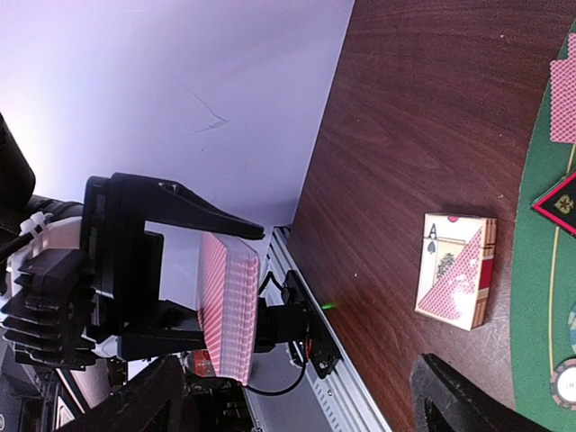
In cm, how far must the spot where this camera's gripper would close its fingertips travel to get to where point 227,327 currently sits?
4.2

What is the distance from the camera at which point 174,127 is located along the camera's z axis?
467 mm

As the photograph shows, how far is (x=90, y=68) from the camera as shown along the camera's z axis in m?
0.366

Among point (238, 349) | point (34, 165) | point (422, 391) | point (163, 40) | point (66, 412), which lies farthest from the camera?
point (66, 412)

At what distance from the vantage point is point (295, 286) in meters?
0.523

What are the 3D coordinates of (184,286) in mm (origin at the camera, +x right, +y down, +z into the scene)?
(-239, 161, 633)

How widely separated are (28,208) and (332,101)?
418mm

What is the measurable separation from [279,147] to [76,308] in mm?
469

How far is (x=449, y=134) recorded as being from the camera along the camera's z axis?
10.02 inches

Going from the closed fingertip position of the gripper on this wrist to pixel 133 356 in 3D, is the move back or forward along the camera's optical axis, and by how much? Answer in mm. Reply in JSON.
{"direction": "forward", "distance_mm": 56}

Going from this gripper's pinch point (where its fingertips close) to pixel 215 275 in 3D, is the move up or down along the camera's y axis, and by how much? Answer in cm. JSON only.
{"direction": "up", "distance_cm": 2.5}

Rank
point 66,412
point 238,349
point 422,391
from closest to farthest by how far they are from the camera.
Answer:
point 422,391 < point 238,349 < point 66,412

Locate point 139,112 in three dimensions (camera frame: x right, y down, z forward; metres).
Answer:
(-0.246, -0.164, 0.433)

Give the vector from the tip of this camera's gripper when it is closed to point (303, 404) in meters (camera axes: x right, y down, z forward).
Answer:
(0.019, 0.293, 0.391)

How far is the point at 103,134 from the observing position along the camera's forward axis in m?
0.433

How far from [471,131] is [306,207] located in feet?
1.063

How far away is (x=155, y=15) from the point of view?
35.5cm

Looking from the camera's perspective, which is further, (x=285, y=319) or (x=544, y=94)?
(x=285, y=319)

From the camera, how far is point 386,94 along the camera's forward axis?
33.6 centimetres

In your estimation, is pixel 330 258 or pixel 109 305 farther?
pixel 330 258

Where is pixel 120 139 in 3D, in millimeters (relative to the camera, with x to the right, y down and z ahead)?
(-290, -124, 448)

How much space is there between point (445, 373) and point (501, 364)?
0.183m

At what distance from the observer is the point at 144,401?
0.225 feet

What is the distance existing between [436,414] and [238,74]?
48.4cm

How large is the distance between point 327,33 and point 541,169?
1.290 ft

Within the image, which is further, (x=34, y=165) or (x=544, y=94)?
(x=34, y=165)

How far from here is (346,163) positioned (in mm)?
415
